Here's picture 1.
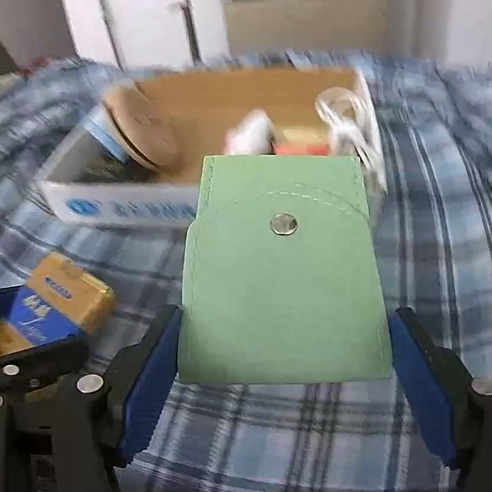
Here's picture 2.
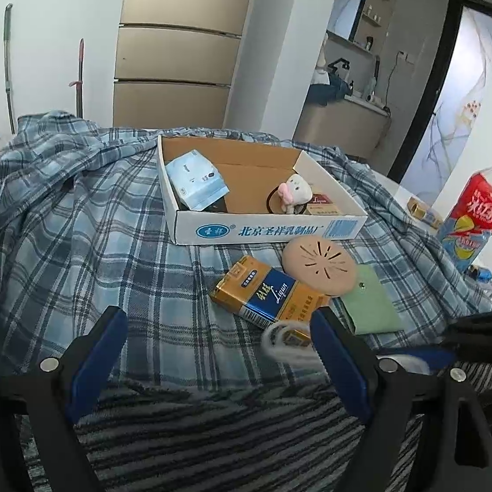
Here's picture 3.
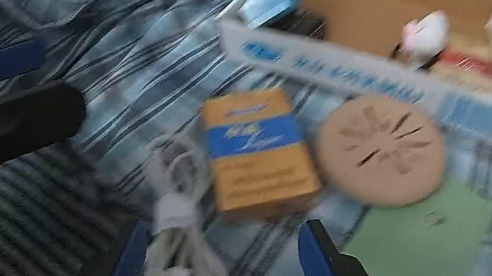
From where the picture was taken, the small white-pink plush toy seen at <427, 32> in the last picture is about 19.0 centimeters away.
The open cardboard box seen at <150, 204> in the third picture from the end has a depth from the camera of 22.1 centimeters.
